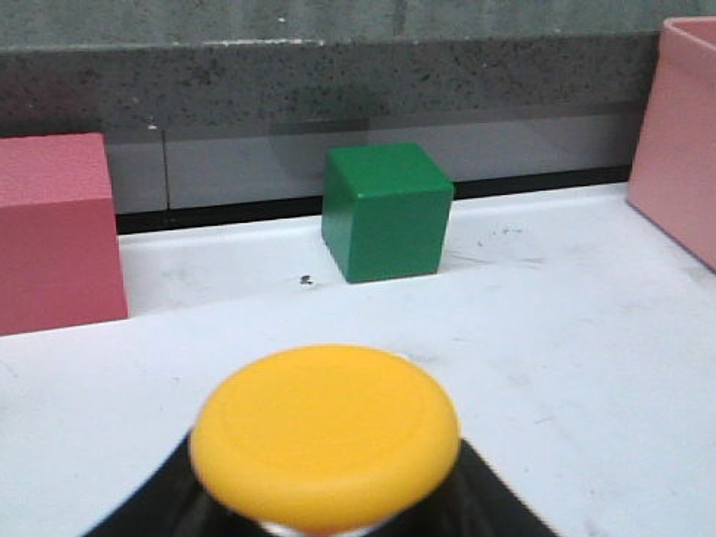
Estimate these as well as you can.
> Does the green cube at pixel <388, 194> fit in 4 inches of space side to side? Format: JSON
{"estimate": true}
> Could a parallel gripper set to 3 inches close around the button at pixel <323, 439>? Format: JSON
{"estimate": true}
> How far is the green cube at pixel <388, 194> from where the picture was taken? In inches, please. Format: JSON
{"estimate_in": 13}
